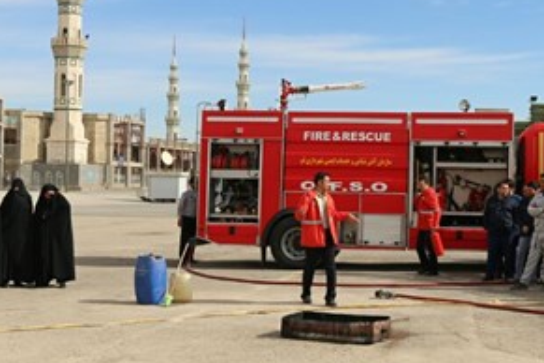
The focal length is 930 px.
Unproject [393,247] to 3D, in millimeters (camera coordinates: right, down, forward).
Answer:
(2295, 1257, 17556)

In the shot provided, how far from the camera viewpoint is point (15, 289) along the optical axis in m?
15.3

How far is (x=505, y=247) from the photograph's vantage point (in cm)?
1584

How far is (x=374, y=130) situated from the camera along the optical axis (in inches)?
701

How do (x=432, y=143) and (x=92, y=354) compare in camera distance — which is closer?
(x=92, y=354)

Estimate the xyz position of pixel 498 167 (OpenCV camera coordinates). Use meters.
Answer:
(4.27, -0.26, 17.32)

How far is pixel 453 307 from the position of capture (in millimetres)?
12581

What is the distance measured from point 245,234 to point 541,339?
857 cm

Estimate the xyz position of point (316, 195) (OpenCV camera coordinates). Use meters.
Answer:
(0.60, 0.19, 12.40)

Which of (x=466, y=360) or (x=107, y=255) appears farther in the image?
(x=107, y=255)

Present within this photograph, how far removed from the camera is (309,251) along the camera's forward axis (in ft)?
41.0

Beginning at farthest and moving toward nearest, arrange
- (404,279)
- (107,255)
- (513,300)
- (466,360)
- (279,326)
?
(107,255) > (404,279) > (513,300) > (279,326) > (466,360)

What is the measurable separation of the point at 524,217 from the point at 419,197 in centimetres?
247

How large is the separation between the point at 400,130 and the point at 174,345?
891 centimetres

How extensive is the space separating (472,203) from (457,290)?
10.7 feet

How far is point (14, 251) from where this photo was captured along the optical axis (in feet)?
50.5

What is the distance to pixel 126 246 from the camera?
2523 centimetres

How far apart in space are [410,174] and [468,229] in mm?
1497

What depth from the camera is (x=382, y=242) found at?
57.7 feet

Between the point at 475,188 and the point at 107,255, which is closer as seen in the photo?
the point at 475,188

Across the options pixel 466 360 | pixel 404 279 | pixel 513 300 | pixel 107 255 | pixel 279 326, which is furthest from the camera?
pixel 107 255

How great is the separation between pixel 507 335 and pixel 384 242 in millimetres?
7232

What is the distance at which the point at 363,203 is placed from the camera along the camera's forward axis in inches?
697
